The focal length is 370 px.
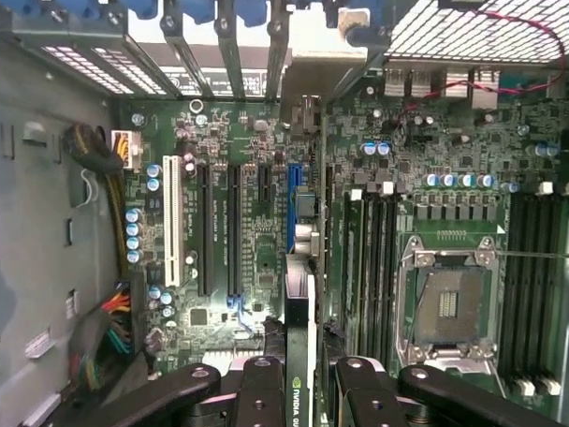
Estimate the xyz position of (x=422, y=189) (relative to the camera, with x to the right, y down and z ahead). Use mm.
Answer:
(98, -17, 263)

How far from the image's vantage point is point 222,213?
10.01 inches

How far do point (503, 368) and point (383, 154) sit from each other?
0.19m

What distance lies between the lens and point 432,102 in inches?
9.83

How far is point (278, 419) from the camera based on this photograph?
77 mm

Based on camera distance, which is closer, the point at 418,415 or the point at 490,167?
the point at 418,415

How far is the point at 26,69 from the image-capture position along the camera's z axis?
0.513 feet

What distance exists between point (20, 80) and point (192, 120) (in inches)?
4.26

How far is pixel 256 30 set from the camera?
0.14 meters

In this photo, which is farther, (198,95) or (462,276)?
(462,276)

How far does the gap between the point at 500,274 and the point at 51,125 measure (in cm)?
30.3

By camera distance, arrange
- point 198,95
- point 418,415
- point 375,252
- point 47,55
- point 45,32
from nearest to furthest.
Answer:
point 418,415 → point 45,32 → point 47,55 → point 198,95 → point 375,252

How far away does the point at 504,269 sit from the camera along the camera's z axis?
0.27 m

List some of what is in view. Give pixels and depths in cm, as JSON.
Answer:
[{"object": "green motherboard", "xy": [253, 131], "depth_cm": 25.2}, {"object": "open silver processor socket", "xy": [448, 305], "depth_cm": 27.1}, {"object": "gpu", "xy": [301, 313], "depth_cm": 12.9}]

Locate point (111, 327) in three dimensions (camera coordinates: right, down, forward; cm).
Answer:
(-10.1, 6.6, 21.3)

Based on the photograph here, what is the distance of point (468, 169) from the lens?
0.866 feet

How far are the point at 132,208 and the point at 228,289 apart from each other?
0.09 m

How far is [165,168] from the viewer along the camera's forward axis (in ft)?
0.78
